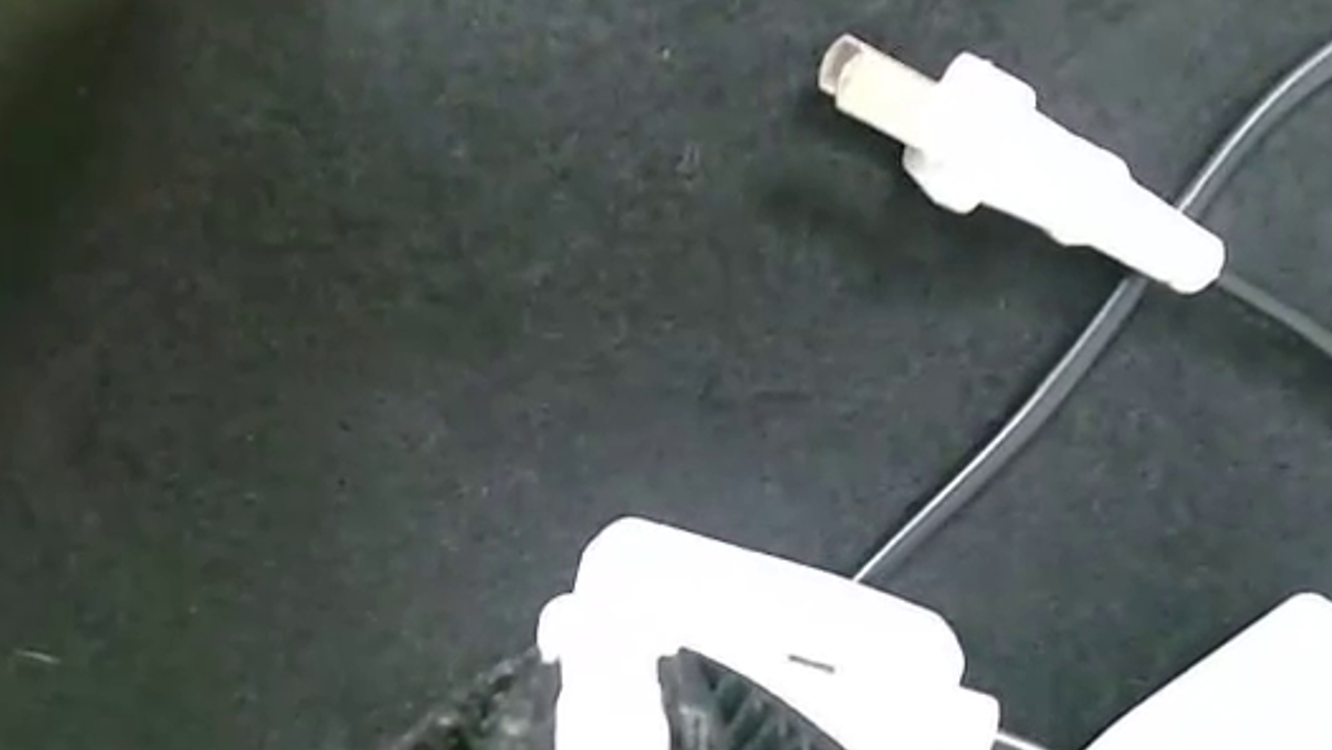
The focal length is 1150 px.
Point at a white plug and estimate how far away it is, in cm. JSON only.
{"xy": [973, 133], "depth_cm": 12.6}
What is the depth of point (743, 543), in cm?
15.5
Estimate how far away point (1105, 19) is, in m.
0.138
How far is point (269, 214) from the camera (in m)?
0.137
